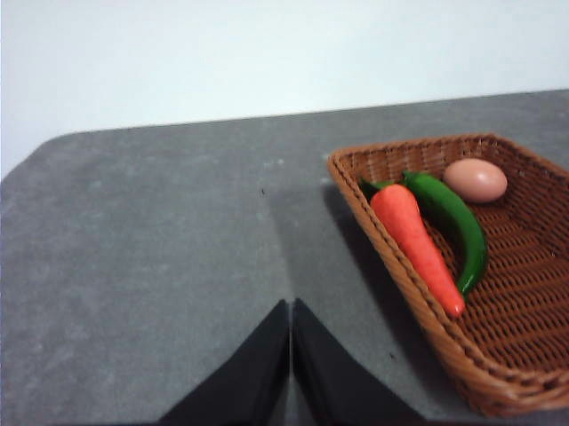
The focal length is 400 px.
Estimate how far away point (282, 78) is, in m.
0.72
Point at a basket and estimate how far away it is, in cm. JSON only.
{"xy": [391, 266], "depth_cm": 26.1}
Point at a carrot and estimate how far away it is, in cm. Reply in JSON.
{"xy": [413, 241], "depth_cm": 31.6}
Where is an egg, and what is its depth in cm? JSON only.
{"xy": [475, 179], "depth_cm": 39.3}
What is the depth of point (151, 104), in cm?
71.6
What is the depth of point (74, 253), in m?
0.40
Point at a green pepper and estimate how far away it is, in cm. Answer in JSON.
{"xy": [455, 224], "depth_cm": 34.5}
